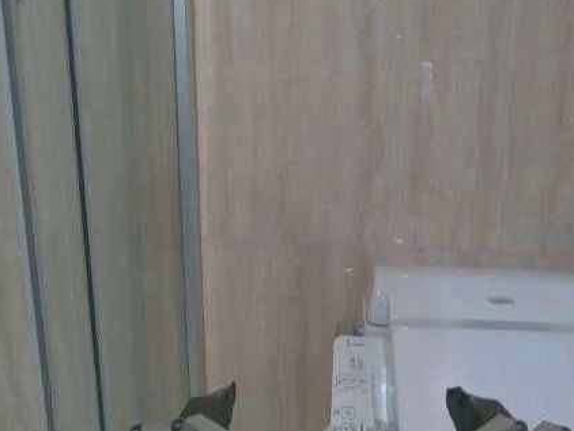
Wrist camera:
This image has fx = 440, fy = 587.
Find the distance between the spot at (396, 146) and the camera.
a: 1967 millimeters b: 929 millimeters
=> b
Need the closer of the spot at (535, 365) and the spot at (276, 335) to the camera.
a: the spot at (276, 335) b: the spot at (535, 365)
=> b
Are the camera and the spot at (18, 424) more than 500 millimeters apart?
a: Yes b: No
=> a
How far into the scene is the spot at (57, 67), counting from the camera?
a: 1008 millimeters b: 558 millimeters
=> b
